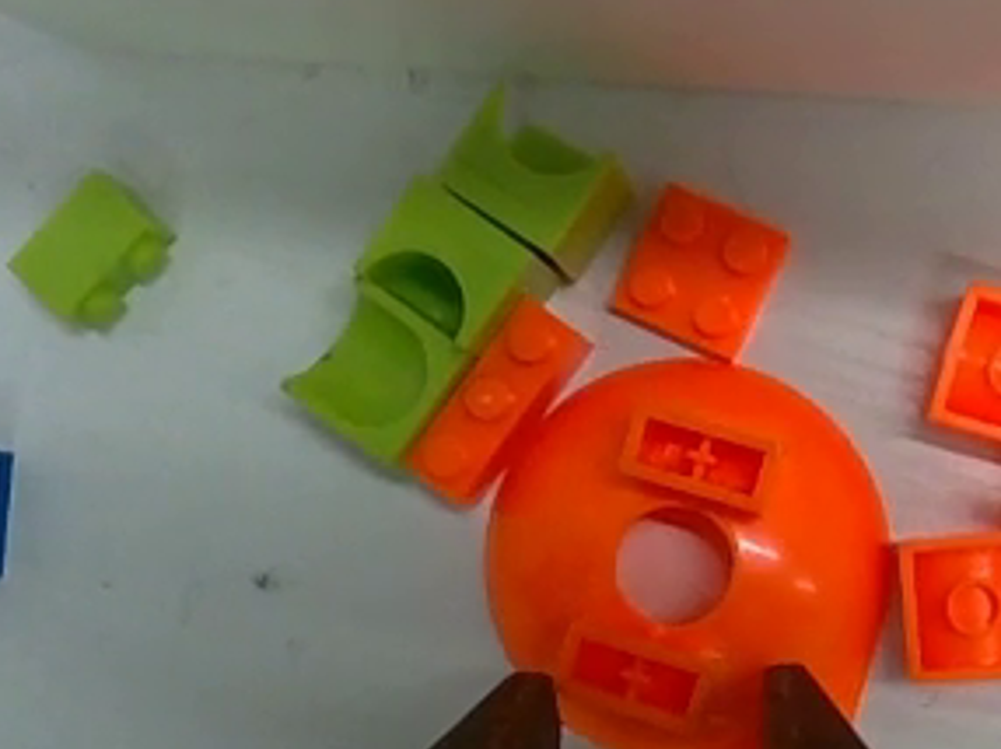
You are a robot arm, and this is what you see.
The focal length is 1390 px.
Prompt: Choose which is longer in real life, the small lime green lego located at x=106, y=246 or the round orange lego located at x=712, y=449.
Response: round orange lego

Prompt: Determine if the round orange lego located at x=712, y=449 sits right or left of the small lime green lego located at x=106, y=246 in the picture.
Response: right

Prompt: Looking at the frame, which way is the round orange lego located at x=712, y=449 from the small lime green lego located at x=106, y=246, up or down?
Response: down

